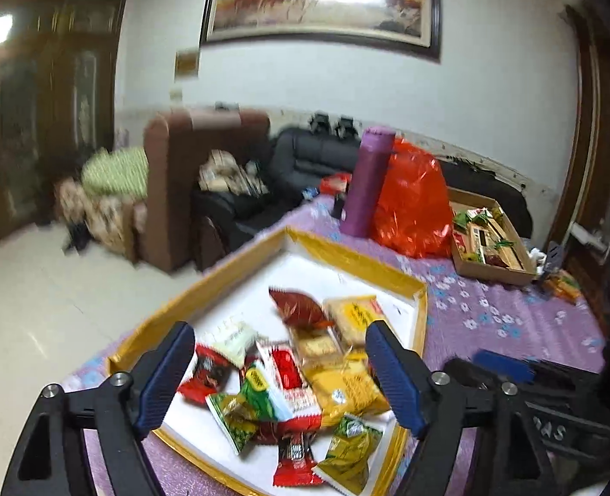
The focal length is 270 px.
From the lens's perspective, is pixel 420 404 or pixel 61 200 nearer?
pixel 420 404

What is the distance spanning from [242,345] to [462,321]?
32.4 centimetres

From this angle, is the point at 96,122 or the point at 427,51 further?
the point at 96,122

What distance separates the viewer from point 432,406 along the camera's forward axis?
0.065m

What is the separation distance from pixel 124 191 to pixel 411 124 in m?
1.944

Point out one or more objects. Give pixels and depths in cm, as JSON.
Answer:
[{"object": "cardboard box", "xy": [495, 272], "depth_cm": 42.6}, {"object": "red plastic bag", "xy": [413, 203], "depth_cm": 48.4}, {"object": "dark red packet", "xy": [297, 308], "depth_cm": 24.7}, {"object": "yellow packet", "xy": [349, 393], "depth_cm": 19.1}, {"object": "square cracker pack", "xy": [355, 315], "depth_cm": 28.9}, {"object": "yellow-rimmed tray", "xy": [362, 263], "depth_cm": 37.7}]

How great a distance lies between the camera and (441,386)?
0.231 feet

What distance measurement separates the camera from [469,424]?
0.061 meters

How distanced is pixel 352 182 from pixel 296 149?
125.4 centimetres

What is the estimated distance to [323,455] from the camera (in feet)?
0.542

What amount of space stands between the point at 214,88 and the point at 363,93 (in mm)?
1239

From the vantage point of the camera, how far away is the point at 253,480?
0.444ft

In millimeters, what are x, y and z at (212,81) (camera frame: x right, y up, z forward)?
(-752, 1435, 1861)

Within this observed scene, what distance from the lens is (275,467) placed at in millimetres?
149

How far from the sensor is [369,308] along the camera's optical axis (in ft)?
1.003

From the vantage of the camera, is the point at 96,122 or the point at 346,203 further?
the point at 96,122

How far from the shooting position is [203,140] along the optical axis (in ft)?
4.128

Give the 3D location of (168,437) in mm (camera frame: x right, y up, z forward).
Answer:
(-86, -125, 125)
